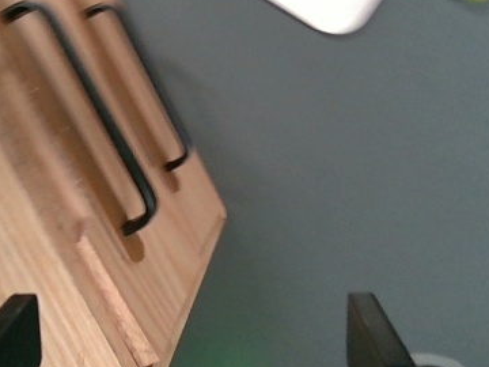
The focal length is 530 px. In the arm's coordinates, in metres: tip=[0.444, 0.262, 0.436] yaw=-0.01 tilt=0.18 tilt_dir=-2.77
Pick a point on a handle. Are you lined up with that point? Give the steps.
Handle: at (14, 12)
Going straight down, the gripper lands at: (282, 90)
Gap right in the picture ~ -0.155 m
Gap up in the picture ~ 0.089 m
Picture right, in the arm's axes = (cos(yaw), sin(yaw)) = (cos(-0.01), sin(-0.01)) = (1.000, -0.010)
Picture up, in the arm's axes = (-sin(yaw), cos(yaw)) = (0.010, 1.000)
Move = gap right * picture right + gap up * picture up = -0.155 * (1.000, -0.010) + 0.089 * (0.010, 1.000) = (-0.154, 0.091) m
Goal = tip + move = (0.444, 0.262) + (-0.154, 0.091) = (0.290, 0.353) m
Length of the move = sqrt((-0.154)**2 + 0.091**2) = 0.179 m
Lined up (within 0.02 m)? 0.179 >= 0.02, so no
